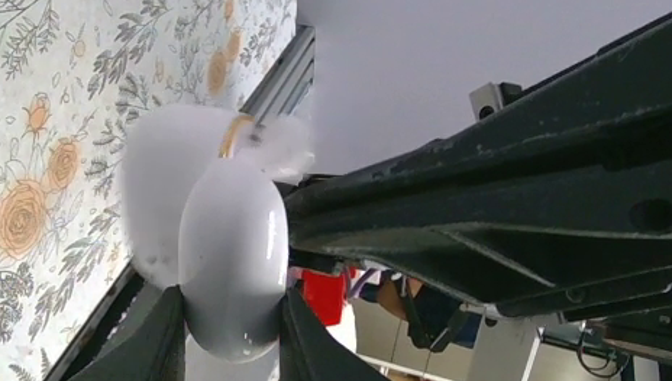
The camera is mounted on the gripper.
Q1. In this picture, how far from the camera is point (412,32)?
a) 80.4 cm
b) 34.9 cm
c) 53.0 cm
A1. a

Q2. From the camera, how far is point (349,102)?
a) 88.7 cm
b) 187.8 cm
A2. a

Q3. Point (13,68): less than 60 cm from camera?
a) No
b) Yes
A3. b

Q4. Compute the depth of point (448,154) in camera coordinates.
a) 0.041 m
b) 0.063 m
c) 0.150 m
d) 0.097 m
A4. c

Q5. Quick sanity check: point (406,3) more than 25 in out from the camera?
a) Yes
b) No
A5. a

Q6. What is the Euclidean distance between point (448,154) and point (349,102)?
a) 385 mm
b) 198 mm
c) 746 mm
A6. c

